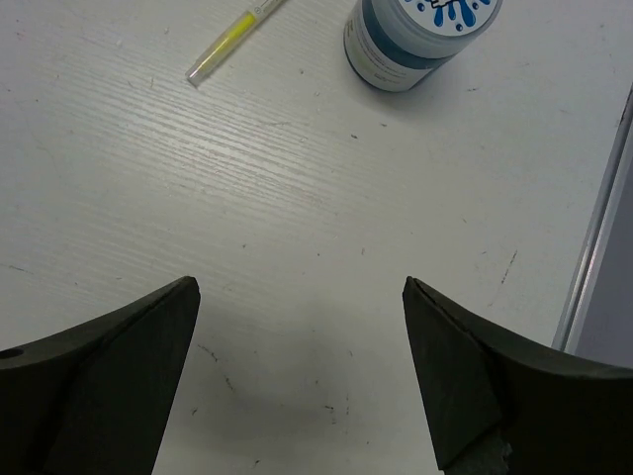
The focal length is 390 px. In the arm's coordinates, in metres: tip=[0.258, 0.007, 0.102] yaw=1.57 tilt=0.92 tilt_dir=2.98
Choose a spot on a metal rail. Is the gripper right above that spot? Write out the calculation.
Metal rail: at (598, 219)
Spot straight below the gripper: (276, 272)
Gap right in the picture ~ 0.244 m
Gap up in the picture ~ 0.038 m
Picture right, in the arm's axes = (cos(yaw), sin(yaw)) = (cos(1.57), sin(1.57)) = (0.001, 1.000)
Picture up, in the arm's axes = (-sin(yaw), cos(yaw)) = (-1.000, 0.001)
Move = gap right * picture right + gap up * picture up = 0.244 * (0.001, 1.000) + 0.038 * (-1.000, 0.001) = (-0.038, 0.244) m
New position = tip + move = (0.258, 0.007) + (-0.038, 0.244) = (0.220, 0.251) m
Length of the move = sqrt((-0.038)**2 + 0.244**2) = 0.247 m
Lined up (within 0.02 m)? 0.247 >= 0.02, so no
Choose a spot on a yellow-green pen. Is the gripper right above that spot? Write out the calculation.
Yellow-green pen: at (232, 41)
Spot straight below the gripper: (276, 272)
Gap right in the picture ~ -0.027 m
Gap up in the picture ~ 0.139 m
Picture right, in the arm's axes = (cos(yaw), sin(yaw)) = (cos(1.57), sin(1.57)) = (0.001, 1.000)
Picture up, in the arm's axes = (-sin(yaw), cos(yaw)) = (-1.000, 0.001)
Move = gap right * picture right + gap up * picture up = -0.027 * (0.001, 1.000) + 0.139 * (-1.000, 0.001) = (-0.139, -0.027) m
New position = tip + move = (0.258, 0.007) + (-0.139, -0.027) = (0.119, -0.020) m
Length of the move = sqrt((-0.139)**2 + (-0.027)**2) = 0.142 m
Lined up (within 0.02 m)? 0.142 >= 0.02, so no
